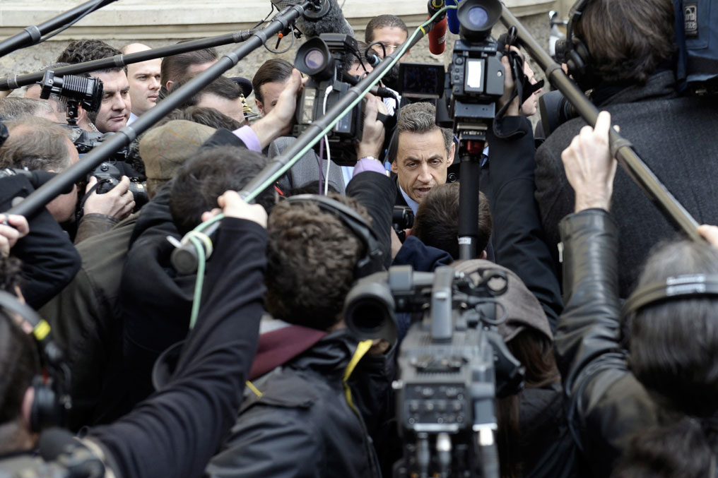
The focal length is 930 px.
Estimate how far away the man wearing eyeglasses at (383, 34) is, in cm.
549.6
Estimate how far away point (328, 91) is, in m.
2.592
